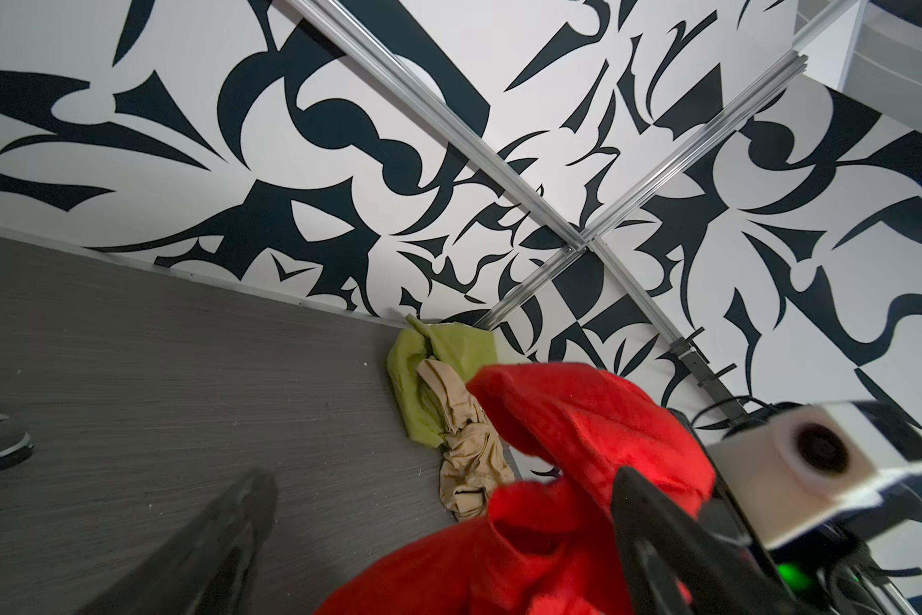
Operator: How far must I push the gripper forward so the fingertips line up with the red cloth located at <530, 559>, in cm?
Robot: ~2.0 cm
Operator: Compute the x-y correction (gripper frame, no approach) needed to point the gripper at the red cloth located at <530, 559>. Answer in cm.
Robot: right: 3.9 cm, then down: 6.9 cm
